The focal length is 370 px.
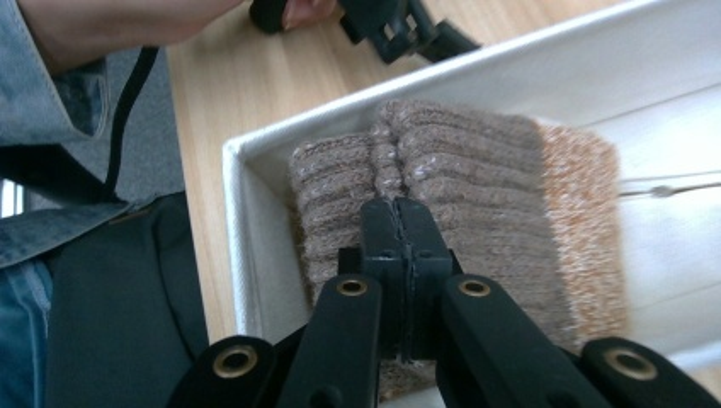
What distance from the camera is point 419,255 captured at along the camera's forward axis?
7.9cm

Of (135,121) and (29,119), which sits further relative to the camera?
(135,121)

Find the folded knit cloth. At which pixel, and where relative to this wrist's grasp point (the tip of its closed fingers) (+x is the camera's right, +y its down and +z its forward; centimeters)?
(475, 221), offset (3.5, 0.0, 2.8)

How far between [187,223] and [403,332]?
11.75 inches

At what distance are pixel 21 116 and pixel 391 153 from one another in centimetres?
21.6

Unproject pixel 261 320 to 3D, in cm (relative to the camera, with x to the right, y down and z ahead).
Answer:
(-3.0, 3.5, 11.1)

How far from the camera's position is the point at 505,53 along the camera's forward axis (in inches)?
5.01

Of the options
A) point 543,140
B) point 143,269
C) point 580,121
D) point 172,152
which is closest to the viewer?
point 543,140

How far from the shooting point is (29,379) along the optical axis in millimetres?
242

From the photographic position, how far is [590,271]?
6.78 inches

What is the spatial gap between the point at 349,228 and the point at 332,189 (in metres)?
0.015

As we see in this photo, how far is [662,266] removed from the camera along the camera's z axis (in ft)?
0.601

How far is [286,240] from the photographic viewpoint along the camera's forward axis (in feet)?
0.518

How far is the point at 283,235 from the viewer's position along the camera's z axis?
0.507 feet

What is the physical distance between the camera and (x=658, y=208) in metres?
0.190

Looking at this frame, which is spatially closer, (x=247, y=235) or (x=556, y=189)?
(x=247, y=235)

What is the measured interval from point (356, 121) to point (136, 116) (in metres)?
1.112

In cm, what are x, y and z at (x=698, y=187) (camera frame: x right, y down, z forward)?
(17.6, -0.8, 19.1)
